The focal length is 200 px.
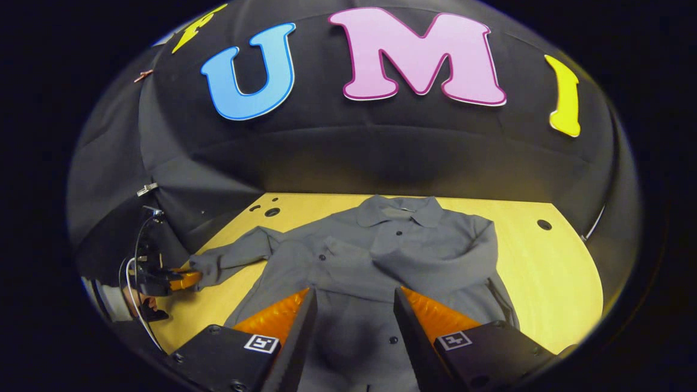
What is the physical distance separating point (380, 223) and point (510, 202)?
0.450 meters

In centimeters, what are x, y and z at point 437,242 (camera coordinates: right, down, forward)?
(19.9, 11.6, 38.8)

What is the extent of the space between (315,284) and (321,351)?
0.139 m

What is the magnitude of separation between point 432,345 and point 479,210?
1.710ft

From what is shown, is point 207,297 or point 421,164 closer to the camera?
point 207,297

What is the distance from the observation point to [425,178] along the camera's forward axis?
0.509 m

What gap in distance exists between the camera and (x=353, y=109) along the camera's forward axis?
0.413 m

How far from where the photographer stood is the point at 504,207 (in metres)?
0.449

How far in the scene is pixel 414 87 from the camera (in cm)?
33.9

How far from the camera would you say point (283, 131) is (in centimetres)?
48.7

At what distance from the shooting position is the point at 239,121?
0.475 m

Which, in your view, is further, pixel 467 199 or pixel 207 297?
pixel 467 199

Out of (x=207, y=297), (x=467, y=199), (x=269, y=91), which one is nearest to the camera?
(x=207, y=297)

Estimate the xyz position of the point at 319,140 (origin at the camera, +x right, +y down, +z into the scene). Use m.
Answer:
(-0.076, -0.167, 0.493)

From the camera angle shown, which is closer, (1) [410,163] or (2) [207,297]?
(2) [207,297]

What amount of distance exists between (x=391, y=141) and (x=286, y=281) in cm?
42.4

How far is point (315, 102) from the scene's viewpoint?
0.413 metres

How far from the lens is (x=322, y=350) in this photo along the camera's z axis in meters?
0.185

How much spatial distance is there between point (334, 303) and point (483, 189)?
0.525m

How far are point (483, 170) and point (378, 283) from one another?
16.91 inches

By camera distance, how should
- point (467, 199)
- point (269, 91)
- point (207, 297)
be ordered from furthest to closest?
point (467, 199)
point (269, 91)
point (207, 297)

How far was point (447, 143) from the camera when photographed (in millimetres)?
417

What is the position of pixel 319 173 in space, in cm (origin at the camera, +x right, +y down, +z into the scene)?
(-8.9, -7.7, 58.4)
